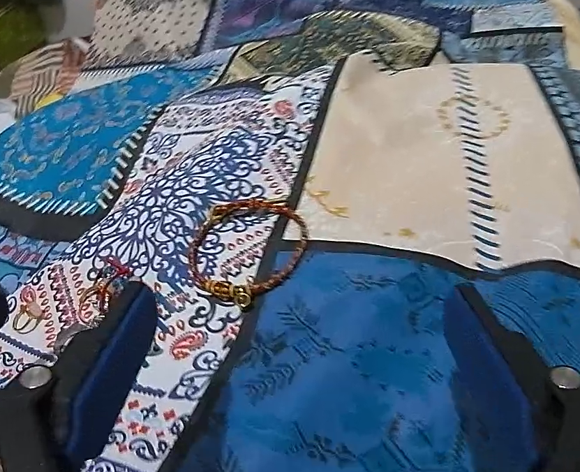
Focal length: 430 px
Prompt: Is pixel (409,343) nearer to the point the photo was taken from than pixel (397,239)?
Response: yes

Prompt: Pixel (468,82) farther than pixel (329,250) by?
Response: 11.4cm

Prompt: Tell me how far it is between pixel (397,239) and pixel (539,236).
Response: 7.6cm

